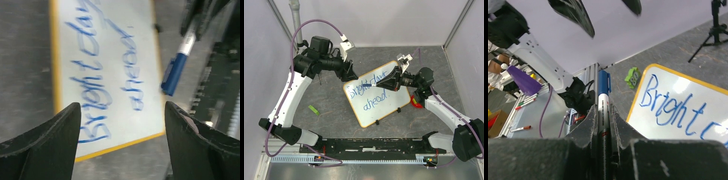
- The gripper needs to line up with the lettering located at 93,75; what side-to-side move does that take? A rough figure will do.
- Left by 5 cm
- How far past the fingertips, in the pointing direction, is the lettering located at 93,75? A rough figure will do.
- 13 cm
